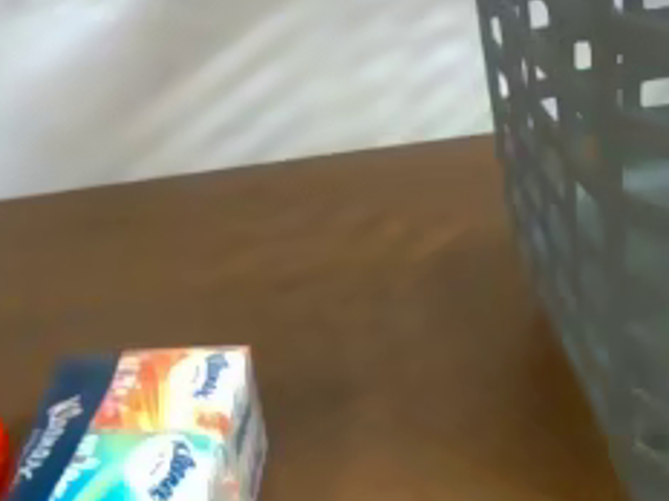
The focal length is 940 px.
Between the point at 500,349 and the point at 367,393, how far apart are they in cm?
6.4

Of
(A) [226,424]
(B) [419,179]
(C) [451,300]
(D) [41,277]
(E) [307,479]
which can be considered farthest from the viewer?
(B) [419,179]

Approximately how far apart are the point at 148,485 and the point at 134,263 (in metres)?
0.278

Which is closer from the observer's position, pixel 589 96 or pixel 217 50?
pixel 589 96

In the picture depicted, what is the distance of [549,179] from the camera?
0.323 metres

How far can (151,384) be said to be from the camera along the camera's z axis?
1.054 feet

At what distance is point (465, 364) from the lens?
412 mm

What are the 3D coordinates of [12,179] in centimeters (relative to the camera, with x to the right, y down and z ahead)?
(-21.2, -4.5, 63.8)

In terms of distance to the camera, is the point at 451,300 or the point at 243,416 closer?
the point at 243,416

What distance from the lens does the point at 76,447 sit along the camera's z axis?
0.943 ft

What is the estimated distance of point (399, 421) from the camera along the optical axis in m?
0.381

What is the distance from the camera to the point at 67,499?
268 mm

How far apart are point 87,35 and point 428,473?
373 mm

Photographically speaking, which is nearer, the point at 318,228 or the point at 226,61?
the point at 318,228

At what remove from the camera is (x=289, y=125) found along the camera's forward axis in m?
0.626

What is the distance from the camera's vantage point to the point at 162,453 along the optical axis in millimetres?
285

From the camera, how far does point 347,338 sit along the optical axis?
44.1cm

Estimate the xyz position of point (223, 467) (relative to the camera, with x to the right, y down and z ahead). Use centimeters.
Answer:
(-3.6, 7.1, 30.1)

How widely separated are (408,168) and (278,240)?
0.358 feet

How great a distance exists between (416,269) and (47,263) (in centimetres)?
21.8

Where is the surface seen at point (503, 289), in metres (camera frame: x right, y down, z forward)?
(0.084, 0.020, 0.461)

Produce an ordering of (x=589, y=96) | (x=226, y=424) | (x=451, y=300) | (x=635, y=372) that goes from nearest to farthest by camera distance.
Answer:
(x=589, y=96)
(x=635, y=372)
(x=226, y=424)
(x=451, y=300)

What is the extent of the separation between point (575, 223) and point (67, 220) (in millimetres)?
391
